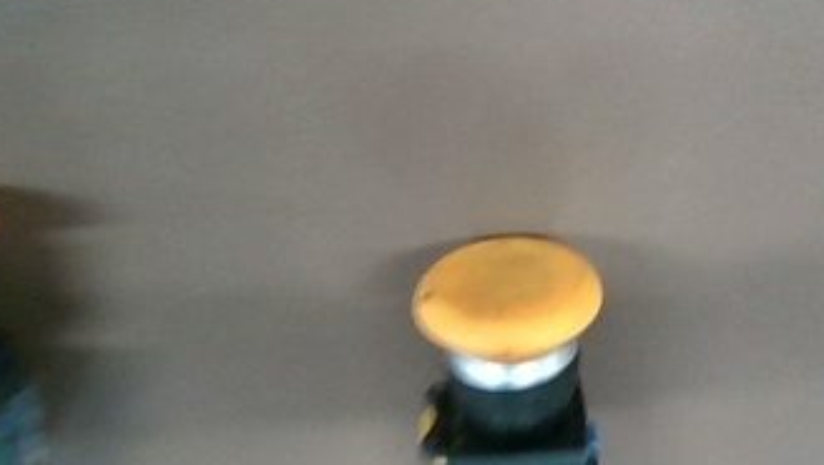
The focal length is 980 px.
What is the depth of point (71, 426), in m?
0.237
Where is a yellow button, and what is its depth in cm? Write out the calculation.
Pixel: (506, 297)
Endpoints: (413, 299), (601, 299)
Span in the image = 601 - 413 = 188 px
Real span ~ 3.9 cm
Depth = focal length * real span / span in the image = 980 * 3.9 / 188 = 20.3 cm
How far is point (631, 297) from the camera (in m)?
0.229
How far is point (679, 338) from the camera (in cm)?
23.5
